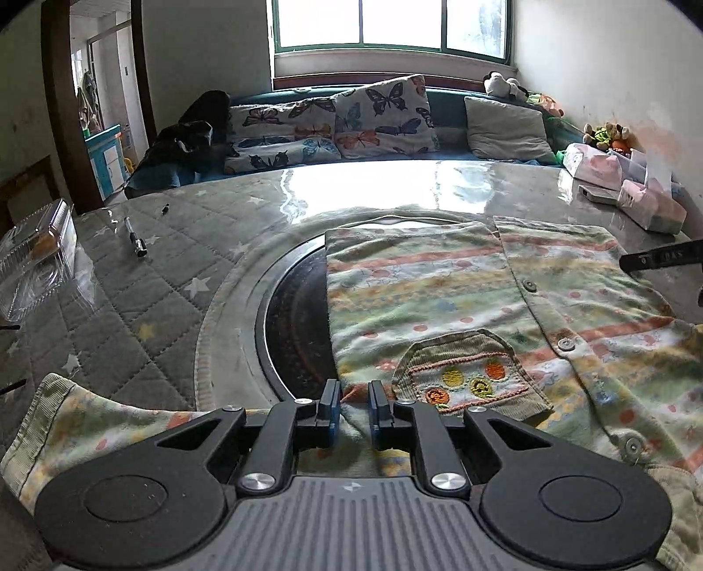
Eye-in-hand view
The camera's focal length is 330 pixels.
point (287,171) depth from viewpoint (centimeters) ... 46
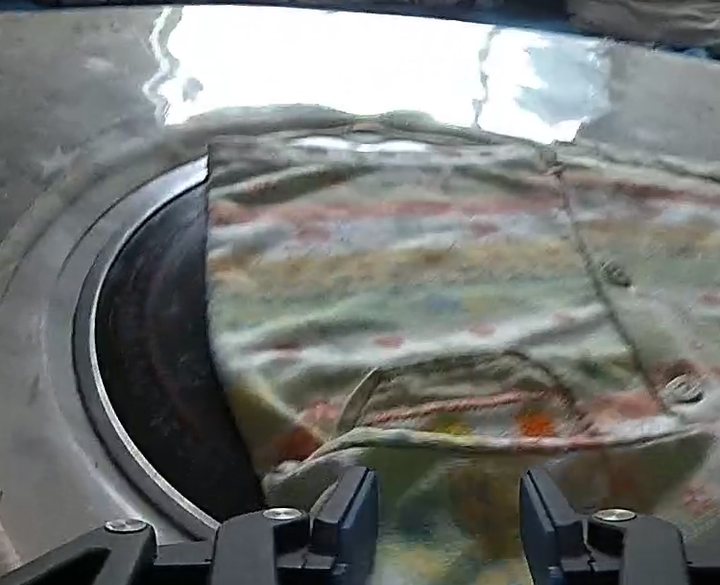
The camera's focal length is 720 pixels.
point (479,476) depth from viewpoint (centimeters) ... 18
